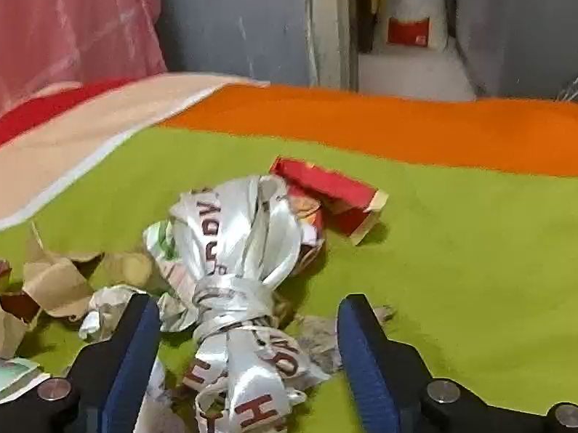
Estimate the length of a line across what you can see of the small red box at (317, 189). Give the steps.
Real size ≈ 4.6 cm
Edge pixels: (273, 165), (374, 220)
Apparent size = sqrt((374 - 273)^2 + (220 - 165)^2) = 115 px
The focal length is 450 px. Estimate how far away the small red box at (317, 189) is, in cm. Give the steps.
Distance = focal length * real size / apparent size = 450 * 4.6 / 115 = 18.0 cm
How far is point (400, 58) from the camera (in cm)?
134.7
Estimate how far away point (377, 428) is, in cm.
7.7
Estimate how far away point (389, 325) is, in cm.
14.4
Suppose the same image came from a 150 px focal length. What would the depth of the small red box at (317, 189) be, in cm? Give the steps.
Distance = focal length * real size / apparent size = 150 * 4.6 / 115 = 6.0 cm
